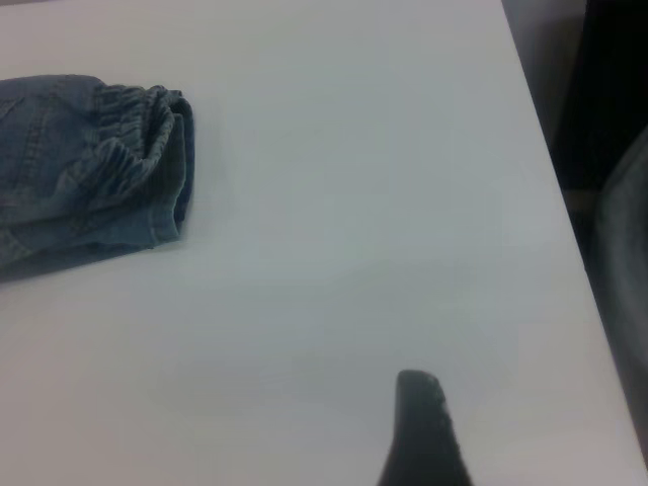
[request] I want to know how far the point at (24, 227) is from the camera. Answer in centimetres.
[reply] 47.6 centimeters.
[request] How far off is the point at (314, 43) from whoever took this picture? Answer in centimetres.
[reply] 58.9 centimeters.
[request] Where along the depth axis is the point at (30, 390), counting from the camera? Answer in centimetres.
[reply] 43.1 centimeters.
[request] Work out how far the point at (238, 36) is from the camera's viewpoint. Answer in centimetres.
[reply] 60.2 centimeters.
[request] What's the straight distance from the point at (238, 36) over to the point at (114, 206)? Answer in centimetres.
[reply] 22.6 centimeters.
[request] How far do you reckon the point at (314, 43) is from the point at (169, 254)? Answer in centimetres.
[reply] 25.5 centimeters.
